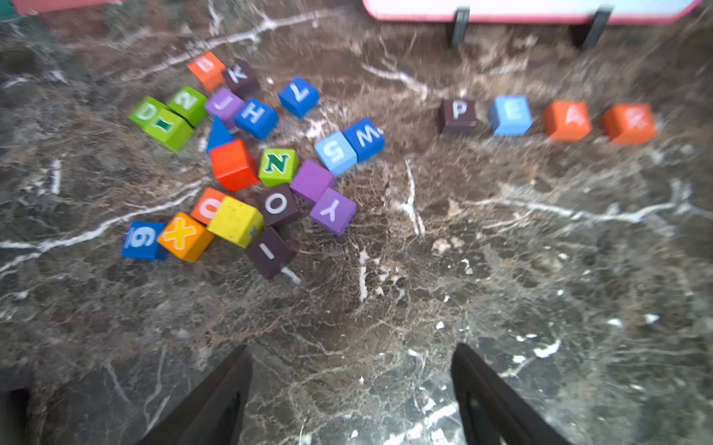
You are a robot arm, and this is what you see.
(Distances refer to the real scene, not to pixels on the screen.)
* **d(the spot at <551, 213>, the spot at <260, 118>):** 28.3 cm.
* **the spot at <551, 213> depth (from camera):** 22.2 cm.
* **the spot at <498, 260> → the spot at <537, 299> length:** 3.9 cm.
* **more distant of the spot at <59, 94> / the spot at <498, 260>:** The spot at <59, 94>.
